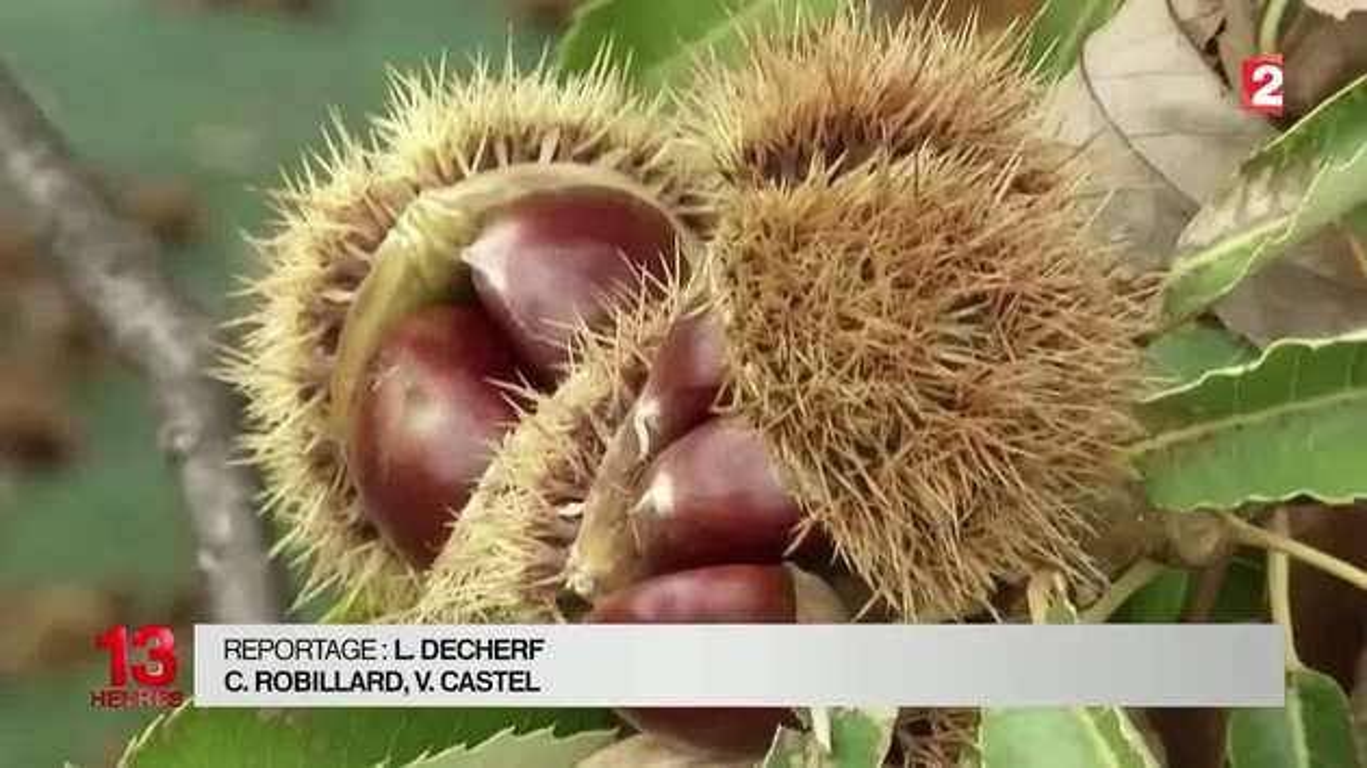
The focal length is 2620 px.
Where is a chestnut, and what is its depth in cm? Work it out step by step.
Pixel: (719, 610)
Endpoints: (658, 736), (767, 567)
Size in the image = sqrt((767 - 658)^2 + (736 - 567)^2) = 201 px
Physical size ≈ 2.4 cm
Distance = focal length * physical size / size in the image = 2620 * 2.4 / 201 = 31.3 cm
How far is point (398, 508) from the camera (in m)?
0.325
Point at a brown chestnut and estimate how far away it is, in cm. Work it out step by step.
Pixel: (428, 424)
Endpoints: (398, 547), (461, 306)
Size in the image = sqrt((461 - 398)^2 + (547 - 306)^2) = 249 px
Physical size ≈ 3.1 cm
Distance = focal length * physical size / size in the image = 2620 * 3.1 / 249 = 32.6 cm
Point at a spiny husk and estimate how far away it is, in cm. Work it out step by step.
Pixel: (346, 250)
Endpoints: (267, 506), (541, 72)
Size in the image = sqrt((541 - 267)^2 + (506 - 72)^2) = 513 px
Physical size ≈ 6.5 cm
Distance = focal length * physical size / size in the image = 2620 * 6.5 / 513 = 33.2 cm
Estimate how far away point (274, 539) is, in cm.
33.7
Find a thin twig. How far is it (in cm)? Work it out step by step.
Pixel: (1281, 589)
Endpoints: (1274, 513), (1289, 669)
Size in the image = sqrt((1289 - 1274)^2 + (669 - 513)^2) = 157 px
Physical size ≈ 1.9 cm
Distance = focal length * physical size / size in the image = 2620 * 1.9 / 157 = 31.7 cm
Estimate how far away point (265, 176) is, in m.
0.337
